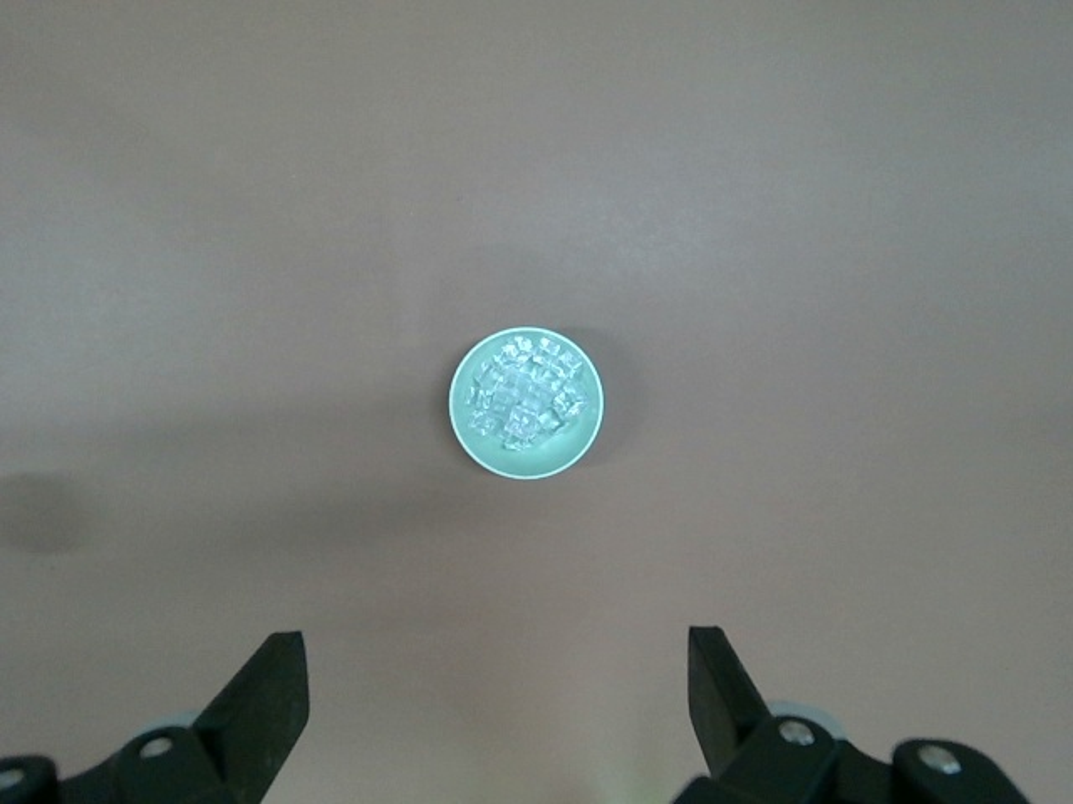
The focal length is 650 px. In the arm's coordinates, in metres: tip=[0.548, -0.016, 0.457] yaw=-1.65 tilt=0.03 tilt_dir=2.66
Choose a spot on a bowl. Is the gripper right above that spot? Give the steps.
Bowl: at (523, 439)
Spot straight below the gripper: (528, 404)
Error right in the image ~ -0.004 m
Error up in the image ~ -0.032 m
Image right, in the arm's axes = (cos(yaw), sin(yaw)) = (cos(-1.65), sin(-1.65)) = (-0.079, -0.997)
Image up, in the arm's axes = (-sin(yaw), cos(yaw)) = (0.997, -0.079)
Move = error right * image right + error up * image up = -0.004 * (-0.079, -0.997) + (-0.032) * (0.997, -0.079) = (-0.032, 0.007) m
Goal = tip + move = (0.548, -0.016) + (-0.032, 0.007) = (0.516, -0.009) m
Distance to move = sqrt((-0.032)**2 + 0.007**2) = 0.033 m
Lined up (within 0.02 m)? 0.033 >= 0.02, so no
